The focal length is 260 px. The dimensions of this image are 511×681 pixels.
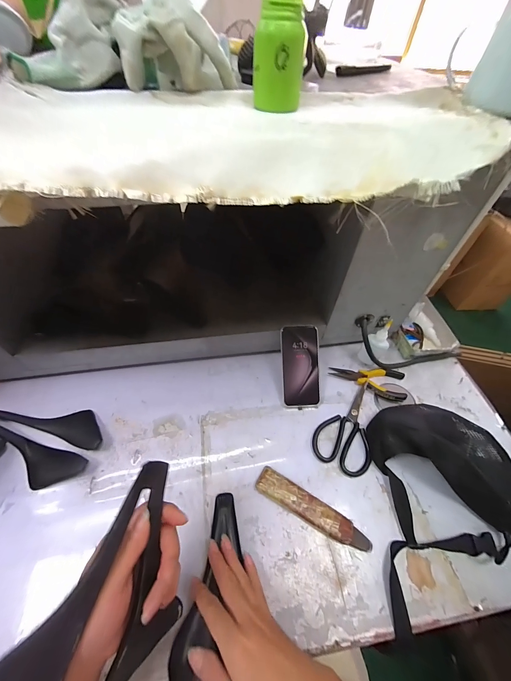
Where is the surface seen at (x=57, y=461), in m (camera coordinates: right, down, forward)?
(-0.340, 0.207, 0.454)

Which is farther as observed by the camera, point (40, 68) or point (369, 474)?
point (369, 474)

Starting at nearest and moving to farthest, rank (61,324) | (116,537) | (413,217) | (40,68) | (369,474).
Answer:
(116,537) < (40,68) < (413,217) < (369,474) < (61,324)

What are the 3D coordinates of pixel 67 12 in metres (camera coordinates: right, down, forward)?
(-0.201, -0.349, 0.282)

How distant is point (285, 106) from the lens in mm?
280

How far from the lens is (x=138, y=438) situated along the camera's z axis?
0.493m

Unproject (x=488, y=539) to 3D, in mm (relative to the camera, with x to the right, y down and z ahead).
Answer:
(350, 298, 396)

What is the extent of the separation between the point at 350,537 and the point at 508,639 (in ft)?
2.748

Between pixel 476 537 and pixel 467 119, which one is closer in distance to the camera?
pixel 467 119

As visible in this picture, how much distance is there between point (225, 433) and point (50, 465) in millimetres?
299

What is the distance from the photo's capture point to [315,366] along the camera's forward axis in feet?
1.764

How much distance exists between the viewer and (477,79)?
12.01 inches

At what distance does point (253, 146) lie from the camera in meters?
0.250

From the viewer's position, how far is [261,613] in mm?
314

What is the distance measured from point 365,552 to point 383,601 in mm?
54

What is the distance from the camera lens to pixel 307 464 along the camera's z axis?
18.52 inches

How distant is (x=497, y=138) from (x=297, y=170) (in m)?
0.198

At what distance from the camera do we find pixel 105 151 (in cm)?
24.2

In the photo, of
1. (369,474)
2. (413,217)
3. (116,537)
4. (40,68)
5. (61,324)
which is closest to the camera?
(116,537)

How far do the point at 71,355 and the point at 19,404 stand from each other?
0.450 ft

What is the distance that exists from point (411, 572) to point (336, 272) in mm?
479

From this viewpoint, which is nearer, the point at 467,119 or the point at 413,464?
the point at 467,119

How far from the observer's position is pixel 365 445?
19.28 inches
